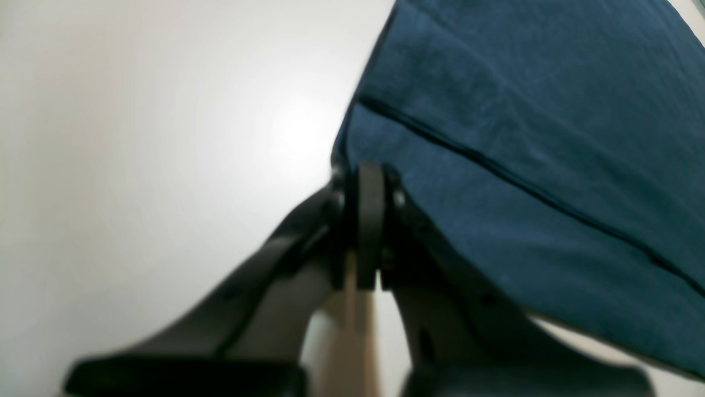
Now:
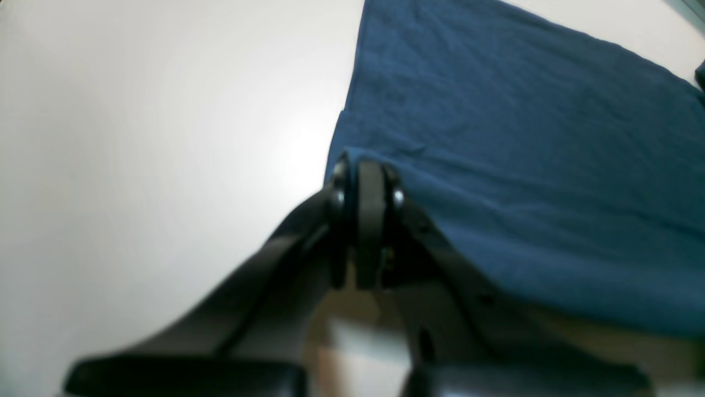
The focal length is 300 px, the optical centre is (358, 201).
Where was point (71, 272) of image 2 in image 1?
out of view
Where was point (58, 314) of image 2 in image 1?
out of view
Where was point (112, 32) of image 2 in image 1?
out of view
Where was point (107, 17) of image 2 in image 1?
out of view
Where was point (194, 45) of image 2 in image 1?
out of view
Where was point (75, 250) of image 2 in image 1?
out of view
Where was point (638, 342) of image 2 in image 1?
out of view
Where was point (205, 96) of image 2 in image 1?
out of view
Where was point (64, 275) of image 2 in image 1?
out of view
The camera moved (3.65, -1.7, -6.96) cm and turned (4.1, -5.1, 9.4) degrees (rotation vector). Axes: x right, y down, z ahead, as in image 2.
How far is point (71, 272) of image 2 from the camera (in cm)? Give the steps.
Match in image 1: out of view, so can't triangulate
Depth by eye ≈ 16.2 cm
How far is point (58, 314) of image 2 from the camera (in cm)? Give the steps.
Match in image 1: out of view, so can't triangulate
Depth by eye ≈ 15.5 cm
